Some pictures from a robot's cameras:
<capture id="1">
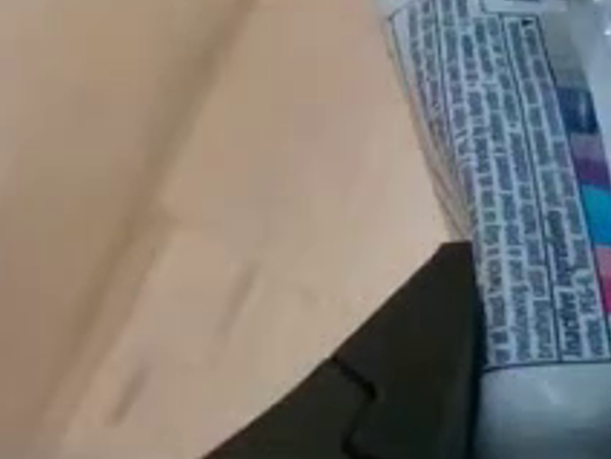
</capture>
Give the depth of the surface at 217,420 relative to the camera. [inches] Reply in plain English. The depth is 6.1 inches.
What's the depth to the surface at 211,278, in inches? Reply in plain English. About 6.1 inches.
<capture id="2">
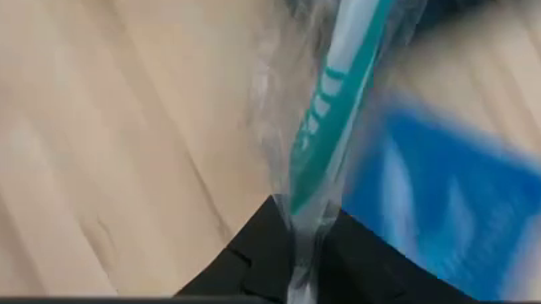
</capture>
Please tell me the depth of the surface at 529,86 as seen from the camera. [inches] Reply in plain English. The camera is 12.1 inches from the surface at 529,86.
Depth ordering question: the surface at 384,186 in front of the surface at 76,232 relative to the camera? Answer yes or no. yes
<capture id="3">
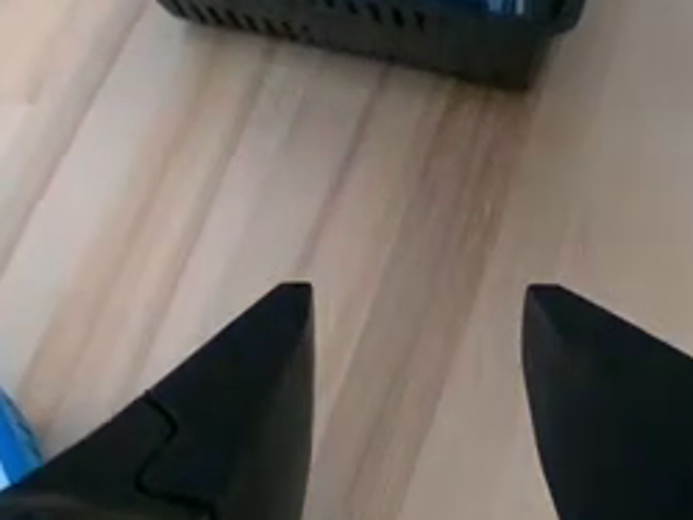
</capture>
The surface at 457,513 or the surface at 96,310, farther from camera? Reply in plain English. That would be the surface at 96,310.
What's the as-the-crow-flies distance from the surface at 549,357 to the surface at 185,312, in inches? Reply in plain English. roughly 7.2 inches
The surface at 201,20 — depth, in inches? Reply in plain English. Maybe 11.9 inches.
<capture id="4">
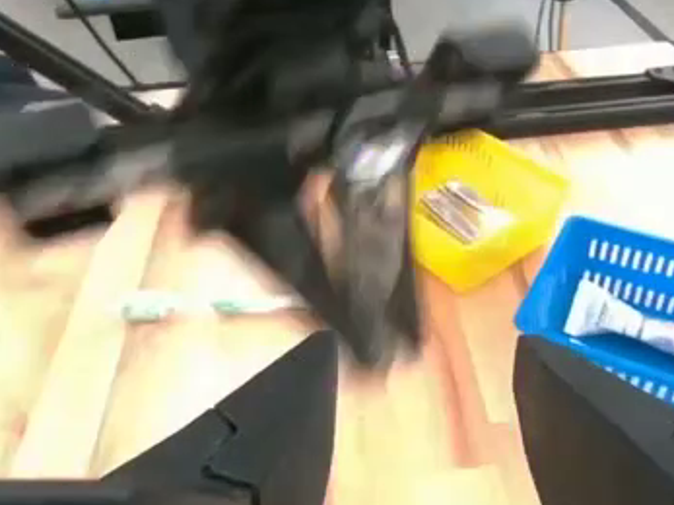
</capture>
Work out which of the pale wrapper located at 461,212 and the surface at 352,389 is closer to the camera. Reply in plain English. The surface at 352,389 is nearer.
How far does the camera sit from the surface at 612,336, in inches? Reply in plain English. I'd say 15.5 inches.
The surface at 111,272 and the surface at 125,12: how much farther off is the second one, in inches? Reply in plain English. Just about 12.1 inches.
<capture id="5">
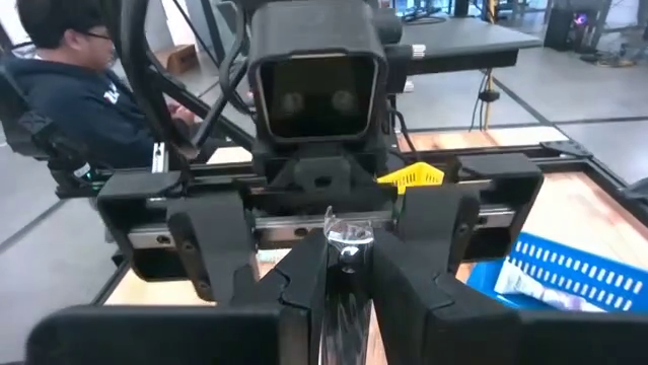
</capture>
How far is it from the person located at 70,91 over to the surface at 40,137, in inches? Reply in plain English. 4.0 inches or so.
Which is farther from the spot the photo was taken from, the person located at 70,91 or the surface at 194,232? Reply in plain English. The person located at 70,91, by depth.
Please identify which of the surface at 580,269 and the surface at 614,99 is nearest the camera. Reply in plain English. The surface at 580,269 is closer to the camera.
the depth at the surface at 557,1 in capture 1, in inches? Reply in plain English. The depth is 4.0 inches.
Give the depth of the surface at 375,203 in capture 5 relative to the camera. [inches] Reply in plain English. I'd estimate 5.9 inches.
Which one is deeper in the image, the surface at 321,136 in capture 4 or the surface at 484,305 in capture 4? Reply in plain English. The farther one is the surface at 484,305 in capture 4.
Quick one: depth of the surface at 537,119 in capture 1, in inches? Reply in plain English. Around 3.6 inches.
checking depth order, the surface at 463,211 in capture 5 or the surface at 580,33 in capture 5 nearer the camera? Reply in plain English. Going with the surface at 463,211 in capture 5.
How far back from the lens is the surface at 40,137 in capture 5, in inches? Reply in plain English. Depth: 23.1 inches.
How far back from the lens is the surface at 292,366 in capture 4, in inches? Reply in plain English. The camera is 3.5 inches from the surface at 292,366 in capture 4.
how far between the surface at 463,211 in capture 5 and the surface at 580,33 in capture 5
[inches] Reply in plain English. It's about 195.9 inches.
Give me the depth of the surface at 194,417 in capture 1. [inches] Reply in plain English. About 6.0 inches from the camera.
